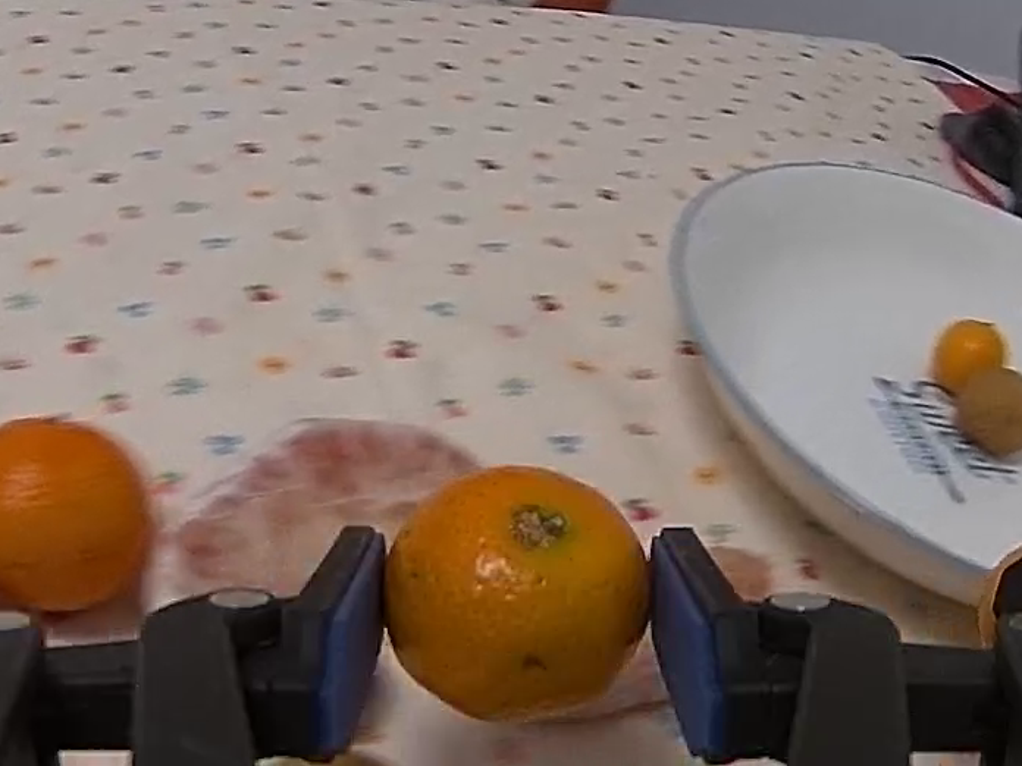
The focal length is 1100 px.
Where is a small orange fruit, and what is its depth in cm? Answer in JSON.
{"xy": [514, 574], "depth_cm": 13.7}
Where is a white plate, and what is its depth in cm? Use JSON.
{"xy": [815, 276], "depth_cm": 35.5}
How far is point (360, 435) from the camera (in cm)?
24.1
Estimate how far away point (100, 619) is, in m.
0.20
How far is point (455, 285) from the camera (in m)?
0.33
